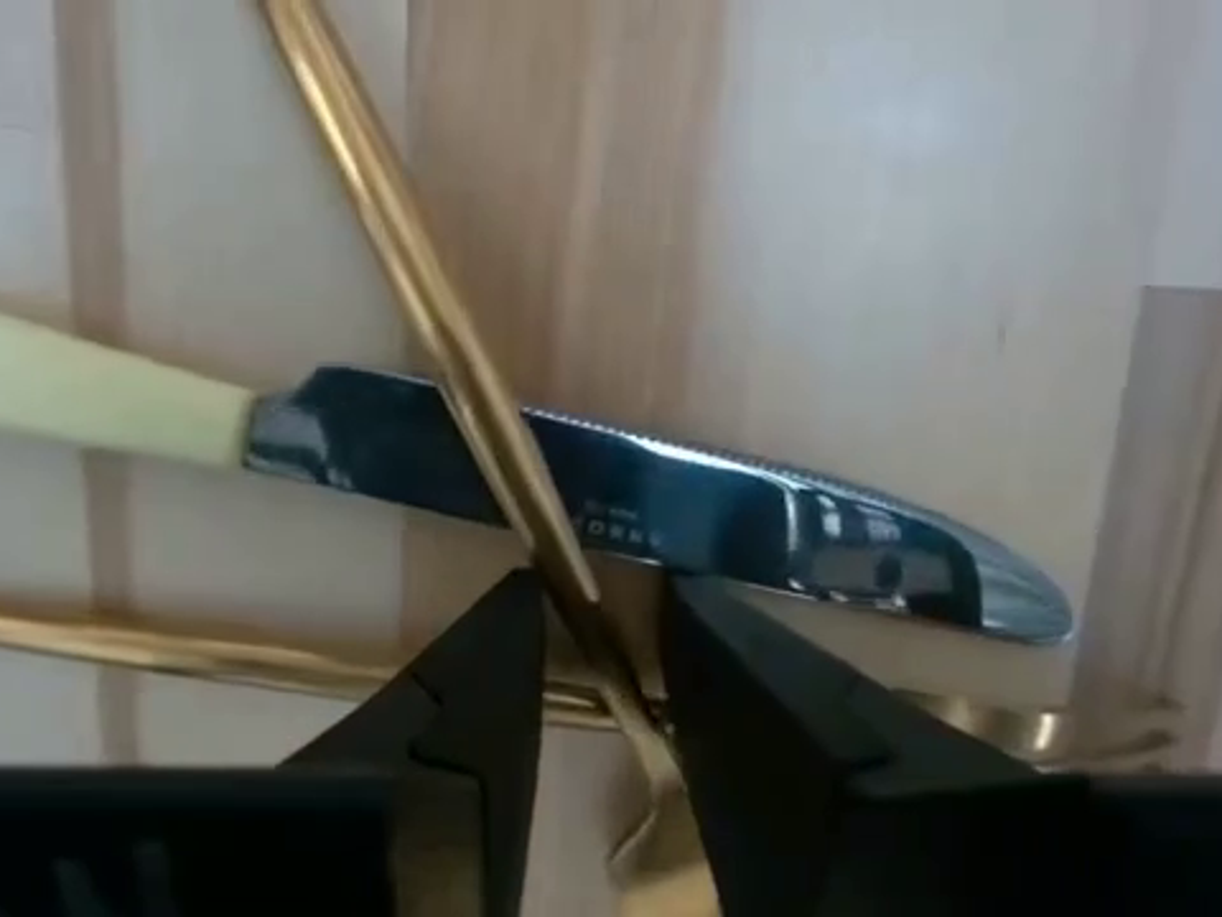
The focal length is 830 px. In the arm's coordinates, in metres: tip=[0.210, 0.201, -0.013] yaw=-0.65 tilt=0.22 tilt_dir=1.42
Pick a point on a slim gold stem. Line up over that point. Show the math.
Slim gold stem: at (571, 574)
Going straight down, the gripper lands at: (609, 601)
Error right in the image ≈ -0.005 m
Error up in the image ≈ 0.008 m
Image right, in the arm's axes = (cos(yaw), sin(yaw)) = (cos(-0.65), sin(-0.65)) = (0.796, -0.605)
Image up, in the arm's axes = (-sin(yaw), cos(yaw)) = (0.605, 0.796)
Move = error right × image right + error up × image up = -0.005 × (0.796, -0.605) + 0.008 × (0.605, 0.796) = (0.001, 0.009) m
New position = tip + move = (0.210, 0.201) + (0.001, 0.009) = (0.211, 0.210) m
Distance to move = √(0.001² + 0.009²) = 0.009 m
Lined up to begin with (within 0.02 m)? 0.009 < 0.02, so yes
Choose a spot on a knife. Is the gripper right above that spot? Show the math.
Knife: at (673, 520)
Going straight down, the gripper lands at: (609, 601)
Error right in the image ≈ 0.007 m
Error up in the image ≈ 0.014 m
Image right, in the arm's axes = (cos(yaw), sin(yaw)) = (cos(-0.65), sin(-0.65)) = (0.796, -0.605)
Image up, in the arm's axes = (-sin(yaw), cos(yaw)) = (0.605, 0.796)
Move = error right × image right + error up × image up = 0.007 × (0.796, -0.605) + 0.014 × (0.605, 0.796) = (0.014, 0.007) m
New position = tip + move = (0.210, 0.201) + (0.014, 0.007) = (0.224, 0.208) m
Distance to move = √(0.014² + 0.007²) = 0.016 m
Lined up (within 0.02 m)? 0.016 < 0.02, so yes
